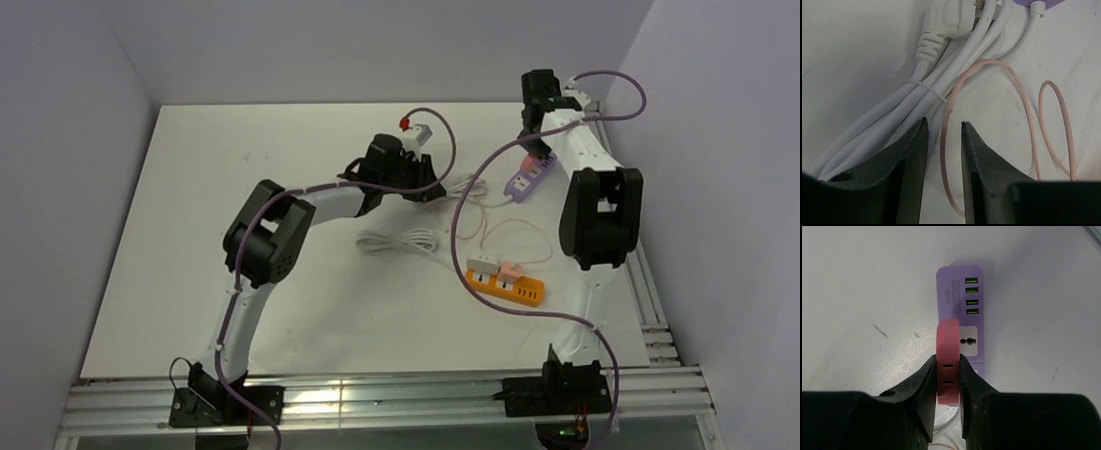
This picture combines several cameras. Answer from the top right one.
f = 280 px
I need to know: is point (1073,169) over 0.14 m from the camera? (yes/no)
Yes.
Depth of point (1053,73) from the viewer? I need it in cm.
26.2 cm, roughly.
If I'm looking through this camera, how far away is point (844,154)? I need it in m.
0.149 m.
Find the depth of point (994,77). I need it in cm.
Estimated at 22.1 cm.
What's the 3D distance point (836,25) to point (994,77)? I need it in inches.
That's roughly 4.8 in.
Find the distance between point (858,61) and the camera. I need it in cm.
Around 16.5 cm.
